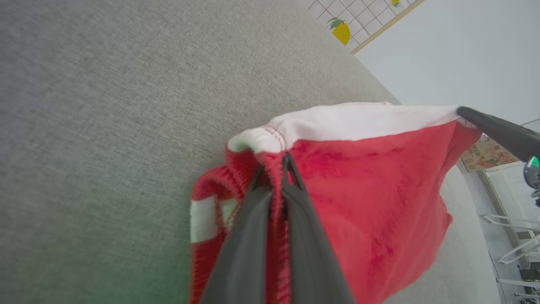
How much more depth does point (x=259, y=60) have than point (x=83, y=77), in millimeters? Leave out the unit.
76
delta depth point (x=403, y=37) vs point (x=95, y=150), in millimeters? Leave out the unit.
795
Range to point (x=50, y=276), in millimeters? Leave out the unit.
71
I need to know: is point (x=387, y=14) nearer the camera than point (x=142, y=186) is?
no
